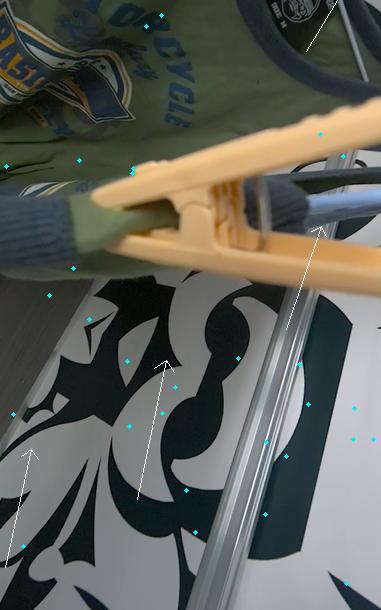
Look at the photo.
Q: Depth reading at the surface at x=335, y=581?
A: 13.1 inches
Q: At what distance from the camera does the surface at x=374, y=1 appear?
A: 16.2 inches
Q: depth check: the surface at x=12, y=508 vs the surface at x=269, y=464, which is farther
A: The surface at x=12, y=508
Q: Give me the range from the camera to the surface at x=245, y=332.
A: 18.6 inches
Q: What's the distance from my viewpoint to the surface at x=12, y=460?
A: 24.8 inches
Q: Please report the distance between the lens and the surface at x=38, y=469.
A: 23.3 inches
